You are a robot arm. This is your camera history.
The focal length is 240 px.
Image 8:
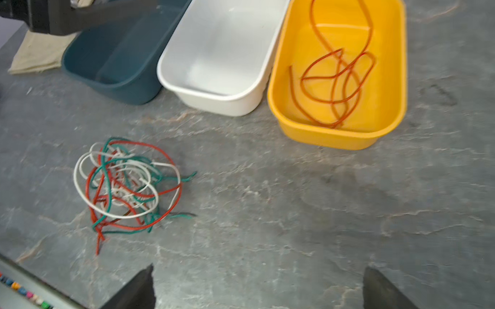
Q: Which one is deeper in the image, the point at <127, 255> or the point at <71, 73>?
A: The point at <71, 73> is more distant.
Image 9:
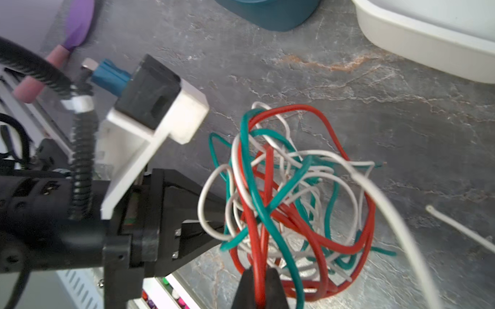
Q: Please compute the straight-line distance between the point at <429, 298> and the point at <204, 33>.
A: The distance is about 32.3 cm.
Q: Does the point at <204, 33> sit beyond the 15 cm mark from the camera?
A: Yes
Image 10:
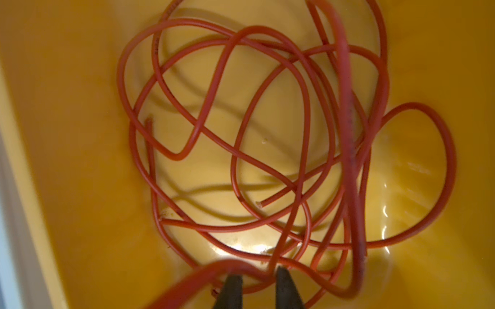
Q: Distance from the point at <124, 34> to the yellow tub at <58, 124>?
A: 5.8 cm
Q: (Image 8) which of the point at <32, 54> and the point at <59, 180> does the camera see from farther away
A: The point at <32, 54> is further.
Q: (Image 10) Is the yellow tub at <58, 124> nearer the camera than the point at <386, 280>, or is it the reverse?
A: The yellow tub at <58, 124>, I think.
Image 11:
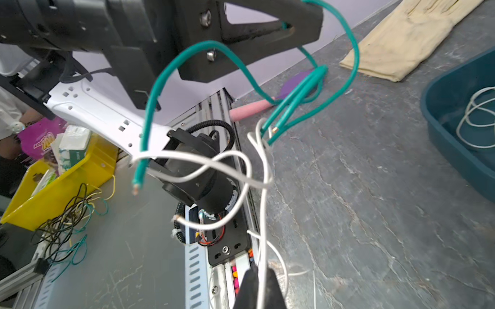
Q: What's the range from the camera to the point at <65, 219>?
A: Somewhere near 60.2 cm.
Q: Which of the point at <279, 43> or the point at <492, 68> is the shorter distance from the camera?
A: The point at <279, 43> is closer.
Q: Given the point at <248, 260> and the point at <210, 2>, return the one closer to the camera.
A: Closer: the point at <210, 2>
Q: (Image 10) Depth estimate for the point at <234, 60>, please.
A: About 13.0 cm from the camera.
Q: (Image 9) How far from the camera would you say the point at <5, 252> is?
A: Depth: 14.3 cm.
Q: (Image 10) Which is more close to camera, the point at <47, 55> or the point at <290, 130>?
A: The point at <47, 55>, I think.
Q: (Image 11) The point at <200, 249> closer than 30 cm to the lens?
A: No
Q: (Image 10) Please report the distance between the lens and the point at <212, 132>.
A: The camera is 13.7 cm from the point at <212, 132>.
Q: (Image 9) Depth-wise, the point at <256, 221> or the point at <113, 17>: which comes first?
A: I'd say the point at <256, 221>.
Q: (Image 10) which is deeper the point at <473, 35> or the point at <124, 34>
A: The point at <124, 34> is the more distant one.
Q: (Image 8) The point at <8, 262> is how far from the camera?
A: Looks like 36.1 cm.
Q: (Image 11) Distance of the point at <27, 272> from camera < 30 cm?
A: No
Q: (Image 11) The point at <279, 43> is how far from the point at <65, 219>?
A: Somewhere around 67.7 cm.
